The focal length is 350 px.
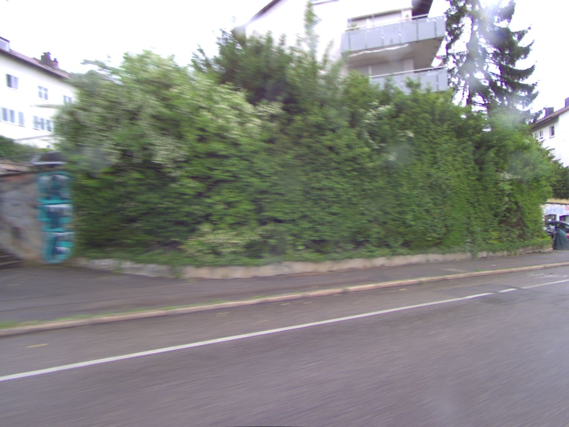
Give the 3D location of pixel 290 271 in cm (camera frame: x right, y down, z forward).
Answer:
(14, 150, 944)

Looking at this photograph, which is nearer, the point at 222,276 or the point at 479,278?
the point at 222,276

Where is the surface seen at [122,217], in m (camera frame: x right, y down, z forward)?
(-4.04, 0.10, 8.56)

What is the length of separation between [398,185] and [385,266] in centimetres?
271

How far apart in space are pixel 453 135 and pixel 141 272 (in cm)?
1238

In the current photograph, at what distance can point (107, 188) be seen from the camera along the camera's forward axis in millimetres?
8397

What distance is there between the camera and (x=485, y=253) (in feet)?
48.3

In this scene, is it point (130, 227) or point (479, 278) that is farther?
point (479, 278)

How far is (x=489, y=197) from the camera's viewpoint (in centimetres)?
1505

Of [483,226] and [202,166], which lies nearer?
[202,166]

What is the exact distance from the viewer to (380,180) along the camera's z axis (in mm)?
11445

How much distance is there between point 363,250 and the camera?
10.9 meters

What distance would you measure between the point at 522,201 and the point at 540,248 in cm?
267

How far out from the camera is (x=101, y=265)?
8.70 metres

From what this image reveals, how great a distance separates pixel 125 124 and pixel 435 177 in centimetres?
1005

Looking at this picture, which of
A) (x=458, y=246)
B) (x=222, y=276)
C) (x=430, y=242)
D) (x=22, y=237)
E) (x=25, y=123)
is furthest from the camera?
(x=25, y=123)

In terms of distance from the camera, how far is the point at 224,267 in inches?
331

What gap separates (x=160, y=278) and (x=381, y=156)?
7668mm

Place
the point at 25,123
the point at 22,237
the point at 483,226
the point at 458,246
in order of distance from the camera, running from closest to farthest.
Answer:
the point at 22,237
the point at 458,246
the point at 483,226
the point at 25,123

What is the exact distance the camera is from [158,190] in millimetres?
8387

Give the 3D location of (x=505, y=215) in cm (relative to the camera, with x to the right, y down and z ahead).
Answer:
(970, 10, 1592)

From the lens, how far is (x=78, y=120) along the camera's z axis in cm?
873

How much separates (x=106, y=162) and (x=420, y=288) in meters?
8.08
